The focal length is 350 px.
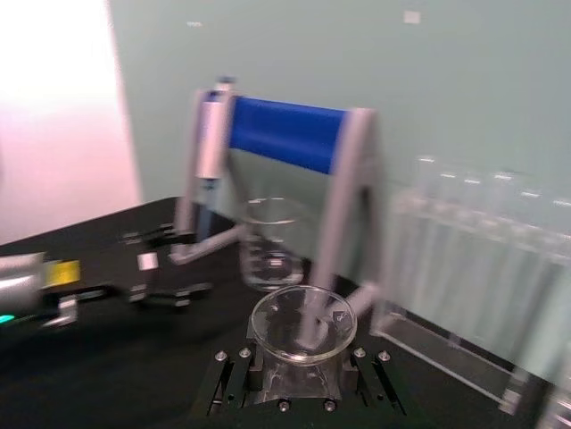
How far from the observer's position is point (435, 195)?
1.189 feet

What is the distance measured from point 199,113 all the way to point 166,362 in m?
0.338

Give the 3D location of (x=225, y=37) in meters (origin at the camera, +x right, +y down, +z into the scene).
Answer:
(-0.098, -0.301, 0.593)

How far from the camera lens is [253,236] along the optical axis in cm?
48.7

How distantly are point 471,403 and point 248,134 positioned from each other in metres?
0.397

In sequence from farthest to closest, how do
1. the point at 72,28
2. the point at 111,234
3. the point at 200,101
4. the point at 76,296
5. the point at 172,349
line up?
the point at 72,28 → the point at 111,234 → the point at 200,101 → the point at 172,349 → the point at 76,296

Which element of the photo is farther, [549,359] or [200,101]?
[200,101]

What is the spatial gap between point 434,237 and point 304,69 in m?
0.286

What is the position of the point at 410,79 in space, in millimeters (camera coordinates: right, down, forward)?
(143, -152, 391)

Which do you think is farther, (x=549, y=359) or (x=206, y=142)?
(x=206, y=142)

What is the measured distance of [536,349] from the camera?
1.248 ft

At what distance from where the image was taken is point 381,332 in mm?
442

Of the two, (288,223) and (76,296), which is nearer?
(76,296)

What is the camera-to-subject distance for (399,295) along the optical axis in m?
0.457

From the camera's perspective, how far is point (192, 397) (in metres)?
0.359

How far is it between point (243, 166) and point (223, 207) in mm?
126

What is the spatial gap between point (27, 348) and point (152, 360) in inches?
6.19

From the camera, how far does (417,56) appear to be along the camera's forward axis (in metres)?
0.379

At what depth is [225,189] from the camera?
72.7 cm

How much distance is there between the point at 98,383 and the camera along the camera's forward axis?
0.372m

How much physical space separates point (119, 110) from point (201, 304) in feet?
2.382

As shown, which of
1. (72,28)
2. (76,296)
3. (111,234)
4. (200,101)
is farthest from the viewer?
(72,28)

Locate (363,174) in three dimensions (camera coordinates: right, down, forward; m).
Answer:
(0.085, -0.042, 0.372)
